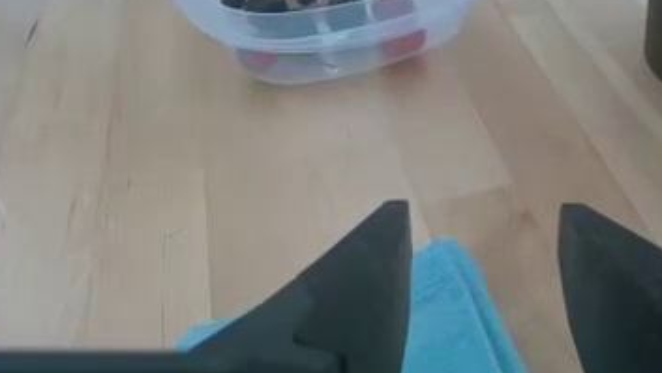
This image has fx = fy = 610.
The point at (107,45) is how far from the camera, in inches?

15.0 in

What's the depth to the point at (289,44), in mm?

302 mm

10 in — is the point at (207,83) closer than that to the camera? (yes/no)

No

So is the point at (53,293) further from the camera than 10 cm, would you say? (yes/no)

Yes

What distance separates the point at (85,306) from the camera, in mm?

255 mm

